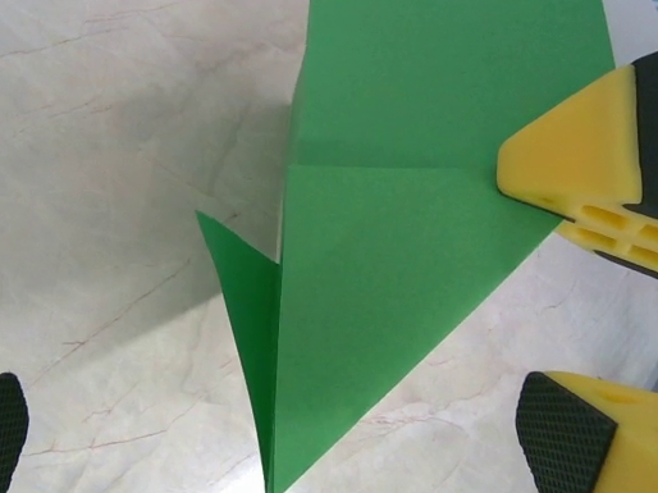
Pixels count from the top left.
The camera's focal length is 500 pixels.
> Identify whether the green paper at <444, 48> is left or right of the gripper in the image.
Right.
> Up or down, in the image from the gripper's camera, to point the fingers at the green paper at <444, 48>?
Up.
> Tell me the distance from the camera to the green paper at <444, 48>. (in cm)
Around 17.7 centimetres.
